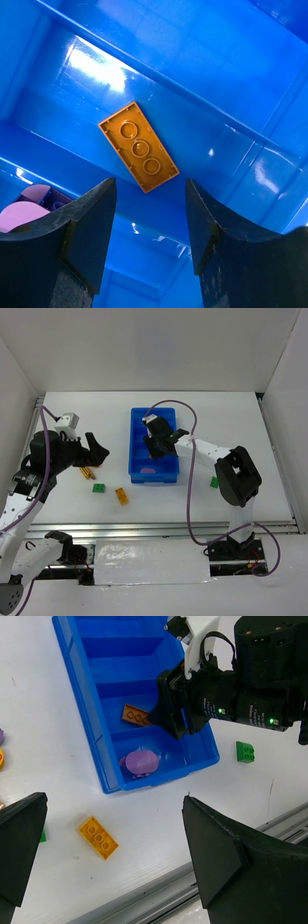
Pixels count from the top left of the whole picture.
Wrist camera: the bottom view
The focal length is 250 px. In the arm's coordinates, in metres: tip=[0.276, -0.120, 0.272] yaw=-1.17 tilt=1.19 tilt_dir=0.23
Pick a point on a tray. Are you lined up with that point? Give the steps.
Tray: at (136, 738)
Going straight down, the gripper lands at: (52, 825)
Error right in the image ~ 0.136 m
Error up in the image ~ 0.160 m
Image right, in the arm's axes = (cos(yaw), sin(yaw)) = (cos(-1.17), sin(-1.17)) = (0.390, -0.921)
Image up, in the arm's axes = (-sin(yaw), cos(yaw)) = (0.921, 0.390)
Move = error right * image right + error up * image up = 0.136 * (0.390, -0.921) + 0.160 * (0.921, 0.390) = (0.200, -0.063) m
Target = tip + move = (0.276, -0.120) + (0.200, -0.063) = (0.476, -0.183) m
Length of the move = sqrt(0.200**2 + (-0.063)**2) = 0.210 m
Lined up (within 0.02 m)? 0.210 >= 0.02, so no
